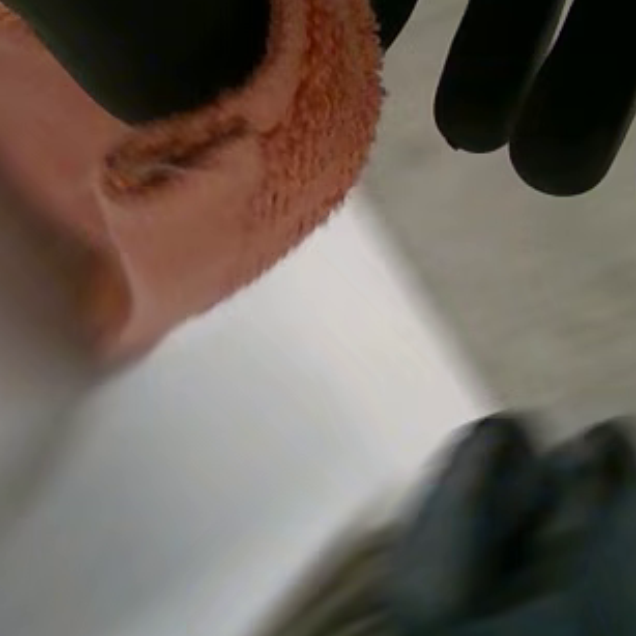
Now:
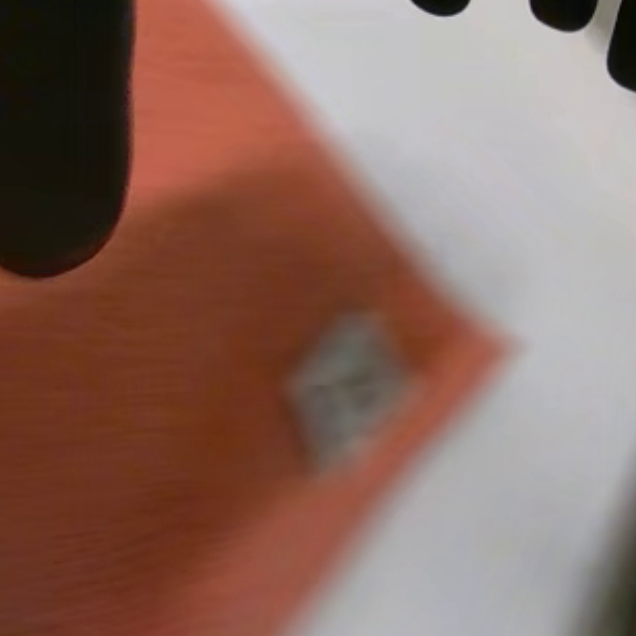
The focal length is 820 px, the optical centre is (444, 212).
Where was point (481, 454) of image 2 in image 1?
[147, 560]
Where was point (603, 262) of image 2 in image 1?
[311, 409]
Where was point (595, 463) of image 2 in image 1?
[254, 574]
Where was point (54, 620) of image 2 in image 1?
out of view
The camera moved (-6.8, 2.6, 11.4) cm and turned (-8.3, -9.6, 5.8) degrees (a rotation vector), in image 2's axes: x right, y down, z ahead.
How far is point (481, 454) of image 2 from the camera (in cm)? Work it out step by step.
In image 1: (147, 560)
Lens distortion: small
With the camera's turn undone = (147, 560) rotated by (8.3, 9.6, -5.8) degrees = (332, 435)
Shift in x = 332 − 481 = -149 px
Pixels from centre = 332 − 444 = -112 px
Depth = (focal length × move right − pixels from centre × move ahead) ÷ shift = (820 × (-6.8) − (-112) × 11.4) ÷ (-149) = (-5576 − (-1276.8)) ÷ (-149) = -4299.2 ÷ (-149) = 28.9 cm
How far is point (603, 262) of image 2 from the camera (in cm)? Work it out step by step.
In image 1: (311, 409)
Lens distortion: small
With the camera's turn undone = (311, 409) rotated by (8.3, 9.6, -5.8) degrees = (465, 290)
Shift in x = 465 − 603 = -138 px
Pixels from centre = 465 − 444 = 21 px
Depth = (focal length × move right − pixels from centre × move ahead) ÷ shift = (820 × (-6.8) − 21 × 11.4) ÷ (-138) = (-5576 − 239.4) ÷ (-138) = -5815.4 ÷ (-138) = 42.1 cm
